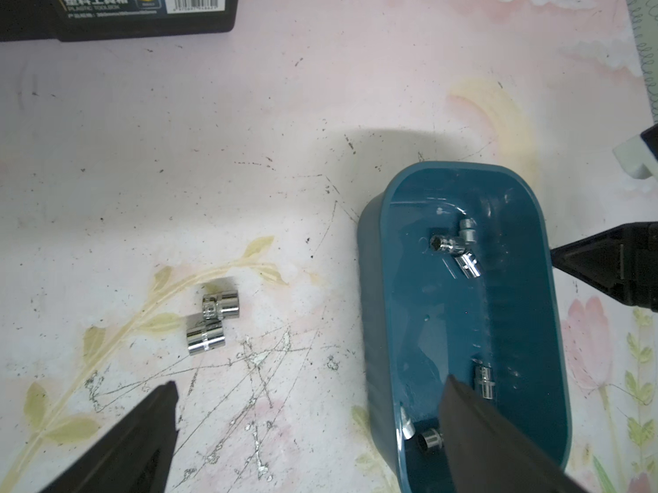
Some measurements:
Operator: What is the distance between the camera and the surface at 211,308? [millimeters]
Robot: around 211 millimeters
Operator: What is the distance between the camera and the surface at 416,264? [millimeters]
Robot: around 297 millimeters
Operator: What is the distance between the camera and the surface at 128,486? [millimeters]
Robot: around 73 millimeters
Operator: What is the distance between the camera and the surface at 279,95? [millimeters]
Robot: around 261 millimeters
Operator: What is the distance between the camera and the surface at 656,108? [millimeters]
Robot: around 522 millimeters
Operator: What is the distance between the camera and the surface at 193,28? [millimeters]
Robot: around 228 millimeters
